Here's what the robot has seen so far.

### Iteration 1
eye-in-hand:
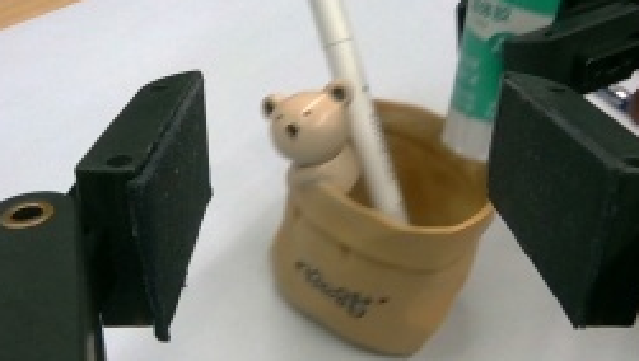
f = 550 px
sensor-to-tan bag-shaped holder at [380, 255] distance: 0.19 m

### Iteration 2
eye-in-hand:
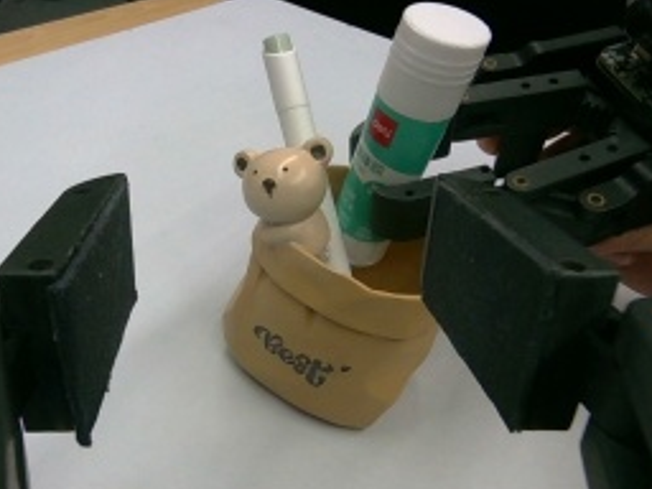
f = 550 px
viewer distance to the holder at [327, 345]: 0.19 m
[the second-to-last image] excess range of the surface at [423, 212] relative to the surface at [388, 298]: 0.05 m
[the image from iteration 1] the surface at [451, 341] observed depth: 0.24 m
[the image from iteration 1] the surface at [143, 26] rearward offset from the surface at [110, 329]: 0.19 m
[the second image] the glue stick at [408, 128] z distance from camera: 0.18 m
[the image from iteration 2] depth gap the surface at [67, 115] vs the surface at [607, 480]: 0.29 m
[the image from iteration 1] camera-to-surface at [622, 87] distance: 0.37 m
